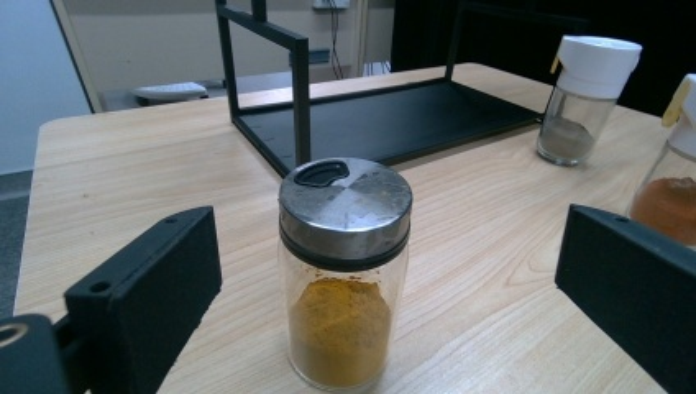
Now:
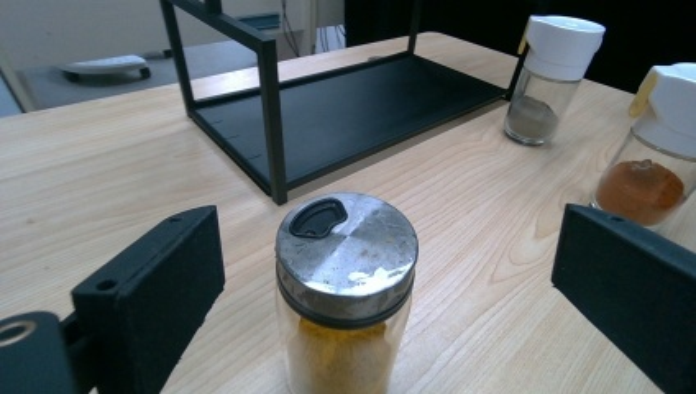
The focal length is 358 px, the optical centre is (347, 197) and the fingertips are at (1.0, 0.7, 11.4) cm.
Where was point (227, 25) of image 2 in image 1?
[269, 30]
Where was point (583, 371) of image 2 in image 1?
[601, 380]
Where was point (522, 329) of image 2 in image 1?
[536, 331]
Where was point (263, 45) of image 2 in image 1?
[296, 42]
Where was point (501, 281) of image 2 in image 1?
[517, 285]
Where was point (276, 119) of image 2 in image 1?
[305, 107]
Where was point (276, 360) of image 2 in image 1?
[279, 331]
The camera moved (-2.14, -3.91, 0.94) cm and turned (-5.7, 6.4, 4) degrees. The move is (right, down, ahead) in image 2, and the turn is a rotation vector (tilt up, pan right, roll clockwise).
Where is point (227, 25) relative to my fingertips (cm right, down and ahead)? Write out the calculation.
Same point in image 1: (269, 30)
Lens distortion: small
Corrected for the turn = (269, 30) rotated by (5.7, -6.4, -4) degrees = (206, -14)
Parallax in y = -14 - 25 = -39 px
Pixels from centre = -14 - 197 = -211 px
Depth = (focal length × move down - pixels from centre × move ahead) / parallax = (358 × (-3.91) - (-211) × 0.94) / (-39) = (-1399.78 - (-198.34)) / (-39) = -1201.44 / (-39) = 30.8 cm
Right of the camera ≈ -10.5 cm
Down from the camera ≈ -15.0 cm
Offset = (right, down, depth) - fingertips = (-10.5, -15.0, 30.8) - (1.0, 0.7, 11.4) = (-11.5, -15.7, 19.4) cm
Would the fingertips close on that exact spot? no
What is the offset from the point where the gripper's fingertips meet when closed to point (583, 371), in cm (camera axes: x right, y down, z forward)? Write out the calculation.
Same point in image 1: (601, 380)
Lens distortion: small
Corrected for the turn = (601, 380) rotated by (5.7, -6.4, -4) degrees = (546, 312)
Parallax in y = 312 - 371 = -59 px
Pixels from centre = 312 - 197 = 115 px
Depth = (focal length × move down - pixels from centre × move ahead) / parallax = (358 × (-3.91) - 115 × 0.94) / (-59) = (-1399.78 - 108.1) / (-59) = -1507.88 / (-59) = 25.6 cm
Right of the camera ≈ 17.1 cm
Down from the camera ≈ 12.6 cm
Offset = (right, down, depth) - fingertips = (17.1, 12.6, 25.6) - (1.0, 0.7, 11.4) = (16.1, 11.9, 14.2) cm
Would the fingertips close on that exact spot? no
